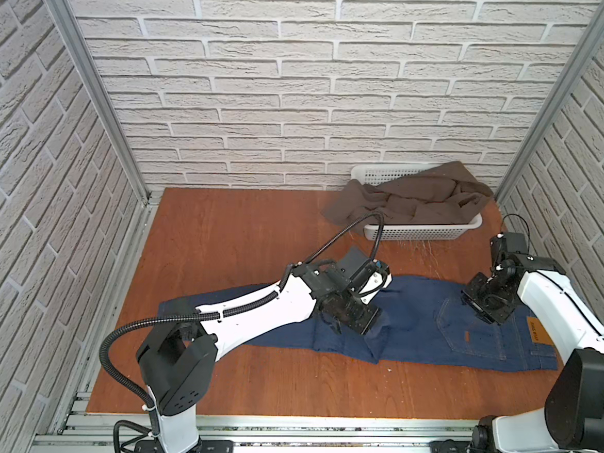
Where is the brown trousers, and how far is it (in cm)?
(446, 193), 115.0 cm
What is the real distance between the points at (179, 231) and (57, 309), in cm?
39.0
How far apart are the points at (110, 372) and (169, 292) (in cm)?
54.5
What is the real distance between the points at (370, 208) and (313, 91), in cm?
36.3
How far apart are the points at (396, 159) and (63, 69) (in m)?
0.92
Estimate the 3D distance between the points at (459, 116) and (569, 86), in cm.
26.3
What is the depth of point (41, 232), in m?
0.78
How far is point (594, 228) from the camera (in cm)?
87.6
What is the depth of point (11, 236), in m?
0.70
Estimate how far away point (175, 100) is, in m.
1.02
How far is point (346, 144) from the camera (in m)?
1.14
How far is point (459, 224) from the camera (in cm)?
107.9
